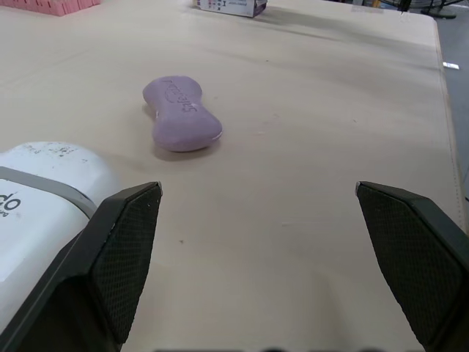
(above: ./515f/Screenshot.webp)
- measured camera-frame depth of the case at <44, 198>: 11 cm.
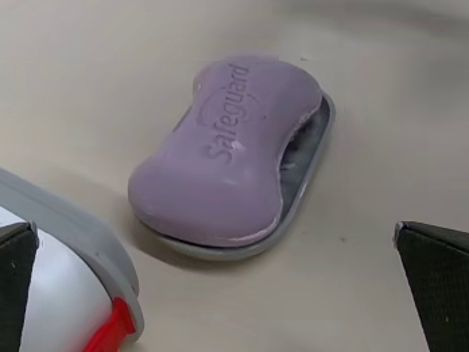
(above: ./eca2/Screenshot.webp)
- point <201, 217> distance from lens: 16 cm.
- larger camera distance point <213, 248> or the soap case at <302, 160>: The soap case at <302, 160>.
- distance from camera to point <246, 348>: 14 cm.
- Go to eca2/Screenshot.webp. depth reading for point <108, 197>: 19 cm.
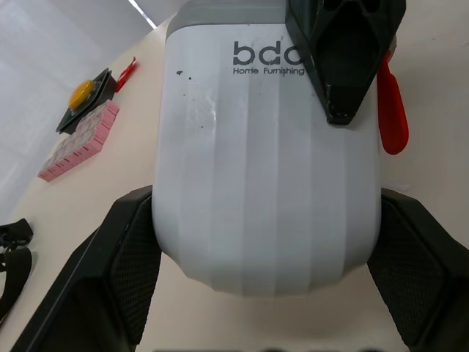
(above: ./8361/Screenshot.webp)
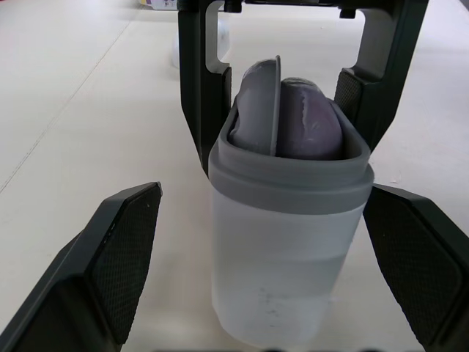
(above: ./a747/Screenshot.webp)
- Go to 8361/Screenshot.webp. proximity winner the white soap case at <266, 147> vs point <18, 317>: The white soap case at <266, 147>.
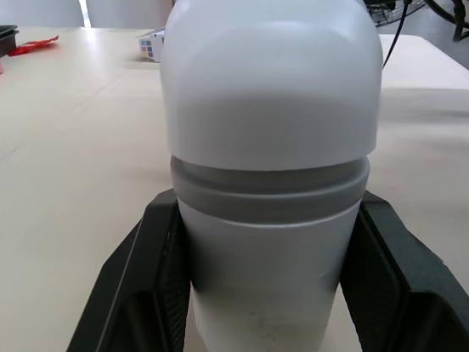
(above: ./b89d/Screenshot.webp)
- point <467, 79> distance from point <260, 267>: 48 cm.
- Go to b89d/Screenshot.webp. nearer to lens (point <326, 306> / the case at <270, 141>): The case at <270, 141>.
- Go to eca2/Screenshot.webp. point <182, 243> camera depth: 16 cm.
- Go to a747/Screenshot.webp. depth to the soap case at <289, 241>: 7 cm.
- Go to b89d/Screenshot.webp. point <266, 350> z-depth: 8 cm.
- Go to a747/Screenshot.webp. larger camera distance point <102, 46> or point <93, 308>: Point <102, 46>.
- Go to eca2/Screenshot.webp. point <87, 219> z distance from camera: 14 cm.
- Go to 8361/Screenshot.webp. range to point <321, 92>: 7 cm.
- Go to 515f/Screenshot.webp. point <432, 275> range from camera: 6 cm.
